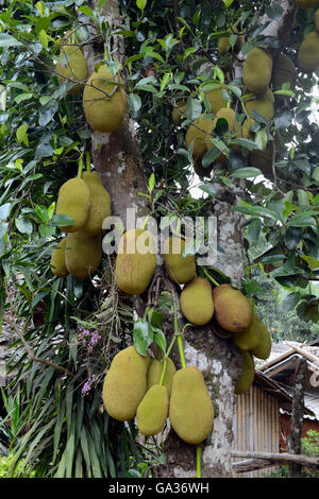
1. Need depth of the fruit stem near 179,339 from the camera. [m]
3.409 metres.
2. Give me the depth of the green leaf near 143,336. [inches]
130.8 inches.
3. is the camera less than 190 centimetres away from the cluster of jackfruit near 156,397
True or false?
False.
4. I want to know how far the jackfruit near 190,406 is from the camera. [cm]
314.7 centimetres.
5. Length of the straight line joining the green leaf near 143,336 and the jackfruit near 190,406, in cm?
43.0 centimetres.
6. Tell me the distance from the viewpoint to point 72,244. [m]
3.868 metres.
